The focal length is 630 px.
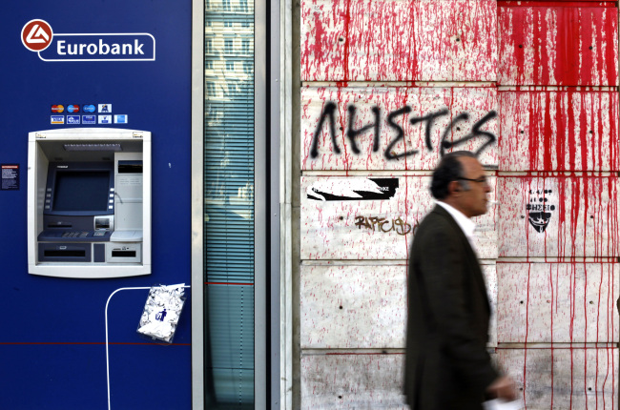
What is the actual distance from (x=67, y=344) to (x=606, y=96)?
12.6ft

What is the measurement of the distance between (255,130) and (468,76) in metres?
1.39

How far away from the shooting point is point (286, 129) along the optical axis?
397 cm

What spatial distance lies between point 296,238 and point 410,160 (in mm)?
883

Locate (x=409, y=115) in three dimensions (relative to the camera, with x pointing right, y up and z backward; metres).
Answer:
(0.63, 0.56, -3.96)

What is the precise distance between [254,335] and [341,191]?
3.56 feet

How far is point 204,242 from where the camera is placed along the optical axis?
3998mm

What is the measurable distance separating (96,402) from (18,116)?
1.87 metres

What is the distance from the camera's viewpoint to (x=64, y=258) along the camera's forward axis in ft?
12.8

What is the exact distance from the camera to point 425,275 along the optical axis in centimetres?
215

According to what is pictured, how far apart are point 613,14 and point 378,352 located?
8.79ft

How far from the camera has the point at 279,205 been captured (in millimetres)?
3965

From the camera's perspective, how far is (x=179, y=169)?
3939 mm

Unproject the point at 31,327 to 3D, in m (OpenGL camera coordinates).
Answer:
(-1.77, -0.78, -3.99)

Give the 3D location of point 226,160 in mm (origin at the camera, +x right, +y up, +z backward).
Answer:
(-536, 285, -4023)

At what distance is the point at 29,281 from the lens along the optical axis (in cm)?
396

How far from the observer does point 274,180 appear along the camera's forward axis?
3.98 meters

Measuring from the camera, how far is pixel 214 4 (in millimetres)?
3996
